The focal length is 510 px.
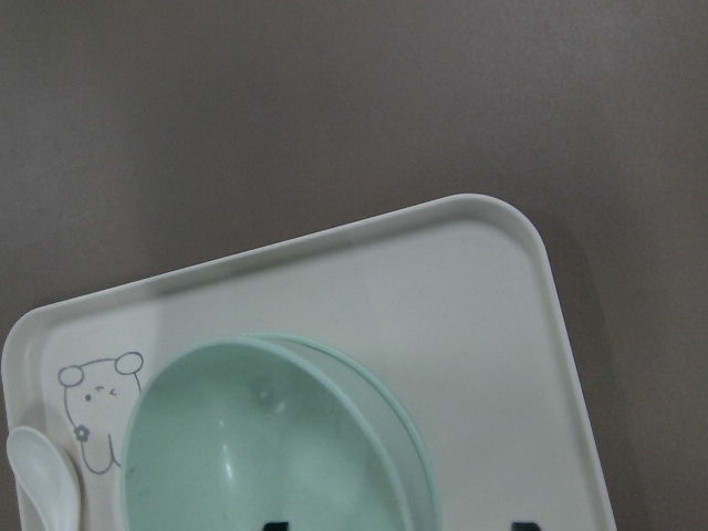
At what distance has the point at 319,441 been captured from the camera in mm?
230

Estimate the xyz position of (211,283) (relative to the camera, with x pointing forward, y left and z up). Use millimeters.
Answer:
(274, 77, -11)

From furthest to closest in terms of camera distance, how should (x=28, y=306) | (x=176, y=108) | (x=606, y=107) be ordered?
(x=28, y=306) > (x=176, y=108) > (x=606, y=107)

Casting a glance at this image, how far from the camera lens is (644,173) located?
0.220m

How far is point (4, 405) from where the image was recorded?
0.993 ft

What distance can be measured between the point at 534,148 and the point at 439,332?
9.5 cm

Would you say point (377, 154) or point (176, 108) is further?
point (176, 108)

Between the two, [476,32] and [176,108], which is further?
[176,108]

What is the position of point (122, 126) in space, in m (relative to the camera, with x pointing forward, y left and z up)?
(0.299, 0.136, 0.080)

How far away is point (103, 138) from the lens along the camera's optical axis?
30.2 centimetres

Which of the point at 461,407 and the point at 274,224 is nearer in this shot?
the point at 461,407

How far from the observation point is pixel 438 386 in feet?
0.779

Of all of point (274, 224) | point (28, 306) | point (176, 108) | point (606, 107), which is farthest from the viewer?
point (28, 306)

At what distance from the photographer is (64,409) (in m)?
0.296

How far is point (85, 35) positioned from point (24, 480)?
10.31 inches

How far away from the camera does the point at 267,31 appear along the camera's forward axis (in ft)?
0.903

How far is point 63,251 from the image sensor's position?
1.001ft

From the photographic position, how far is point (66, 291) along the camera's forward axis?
0.303m

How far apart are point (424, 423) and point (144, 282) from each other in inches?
6.48

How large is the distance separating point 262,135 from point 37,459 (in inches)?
8.54

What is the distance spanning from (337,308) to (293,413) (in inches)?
2.13

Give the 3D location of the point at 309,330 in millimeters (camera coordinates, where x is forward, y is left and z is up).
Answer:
(257, 23, -33)

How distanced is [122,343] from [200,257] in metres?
0.068
